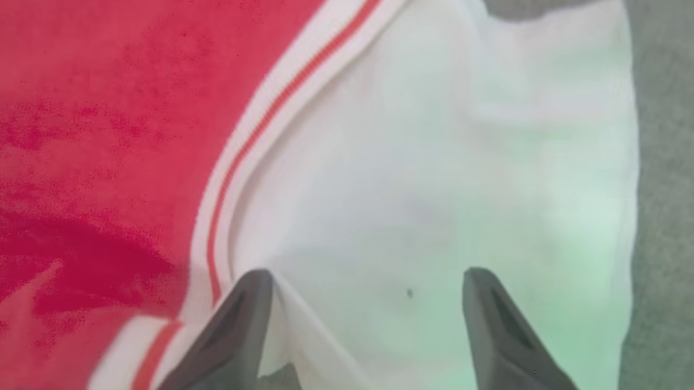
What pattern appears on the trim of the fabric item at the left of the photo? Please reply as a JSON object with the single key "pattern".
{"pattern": "stripes"}

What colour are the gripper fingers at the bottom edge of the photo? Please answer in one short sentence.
The gripper fingers are dark grey.

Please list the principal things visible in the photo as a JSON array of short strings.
["red fabric item with striped trim", "pale fabric item", "grey surface", "two gripper fingers"]

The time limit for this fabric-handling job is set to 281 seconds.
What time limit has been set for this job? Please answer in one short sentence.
The time limit for this job is 281 seconds.

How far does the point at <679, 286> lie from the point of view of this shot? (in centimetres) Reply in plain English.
It's about 12 cm away.

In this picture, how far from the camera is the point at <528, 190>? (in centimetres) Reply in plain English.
The point at <528, 190> sits about 12 cm away.

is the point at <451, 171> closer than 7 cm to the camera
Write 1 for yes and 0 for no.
0

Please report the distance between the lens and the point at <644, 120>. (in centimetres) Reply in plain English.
Approximately 12 cm.

